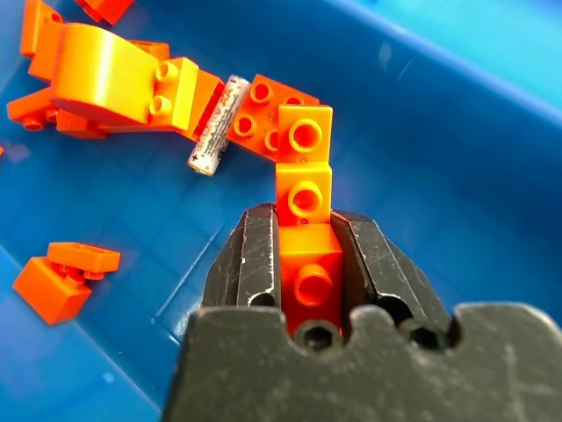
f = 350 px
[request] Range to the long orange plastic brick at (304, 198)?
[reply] About 4.1 inches from the camera.
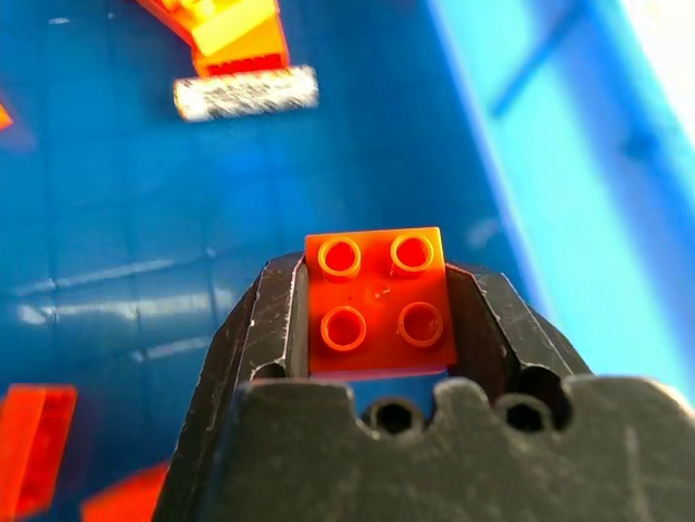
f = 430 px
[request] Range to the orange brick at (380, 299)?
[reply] About 3.7 inches from the camera.
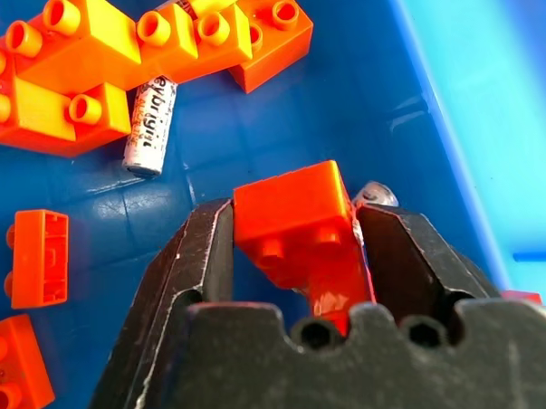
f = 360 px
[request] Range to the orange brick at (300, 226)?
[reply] About 3.6 inches from the camera.
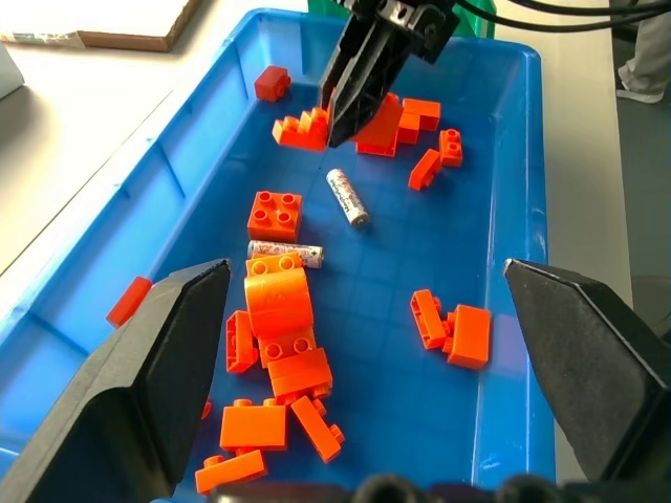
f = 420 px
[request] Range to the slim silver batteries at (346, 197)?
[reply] About 10.4 inches from the camera.
